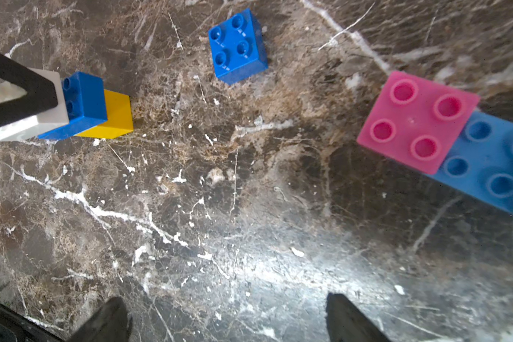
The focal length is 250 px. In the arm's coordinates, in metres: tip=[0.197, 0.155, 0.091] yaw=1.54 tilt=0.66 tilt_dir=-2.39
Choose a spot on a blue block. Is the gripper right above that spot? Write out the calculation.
Blue block: at (239, 53)
Going straight down, the gripper lands at: (288, 246)
Gap right in the picture: about -0.025 m
Gap up in the picture: about 0.115 m
Picture right, in the arm's axes = (cos(yaw), sin(yaw)) = (cos(1.54), sin(1.54)) = (0.031, 1.000)
Picture up, in the arm's axes = (-sin(yaw), cos(yaw)) = (-1.000, 0.031)
Move = gap right * picture right + gap up * picture up = -0.025 * (0.031, 1.000) + 0.115 * (-1.000, 0.031) = (-0.116, -0.021) m
New position = tip + move = (0.197, 0.155) + (-0.116, -0.021) = (0.081, 0.134) m
Length of the move = sqrt((-0.116)^2 + (-0.021)^2) = 0.118 m
Lined up (within 0.02 m)? 0.118 >= 0.02, so no
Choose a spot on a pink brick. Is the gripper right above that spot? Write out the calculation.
Pink brick: at (420, 114)
Going straight down, the gripper lands at: (288, 246)
Gap right in the picture: about 0.064 m
Gap up in the picture: about 0.071 m
Picture right, in the arm's axes = (cos(yaw), sin(yaw)) = (cos(1.54), sin(1.54)) = (0.031, 1.000)
Picture up, in the arm's axes = (-sin(yaw), cos(yaw)) = (-1.000, 0.031)
Move = gap right * picture right + gap up * picture up = 0.064 * (0.031, 1.000) + 0.071 * (-1.000, 0.031) = (-0.069, 0.066) m
New position = tip + move = (0.197, 0.155) + (-0.069, 0.066) = (0.128, 0.221) m
Length of the move = sqrt((-0.069)^2 + 0.066^2) = 0.095 m
Lined up (within 0.02 m)? 0.095 >= 0.02, so no
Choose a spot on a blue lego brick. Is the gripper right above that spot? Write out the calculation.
Blue lego brick: at (500, 152)
Going straight down, the gripper lands at: (288, 246)
Gap right in the picture: about 0.094 m
Gap up in the picture: about 0.057 m
Picture right, in the arm's axes = (cos(yaw), sin(yaw)) = (cos(1.54), sin(1.54)) = (0.031, 1.000)
Picture up, in the arm's axes = (-sin(yaw), cos(yaw)) = (-1.000, 0.031)
Move = gap right * picture right + gap up * picture up = 0.094 * (0.031, 1.000) + 0.057 * (-1.000, 0.031) = (-0.054, 0.096) m
New position = tip + move = (0.197, 0.155) + (-0.054, 0.096) = (0.143, 0.251) m
Length of the move = sqrt((-0.054)^2 + 0.096^2) = 0.110 m
Lined up (within 0.02 m)? 0.110 >= 0.02, so no
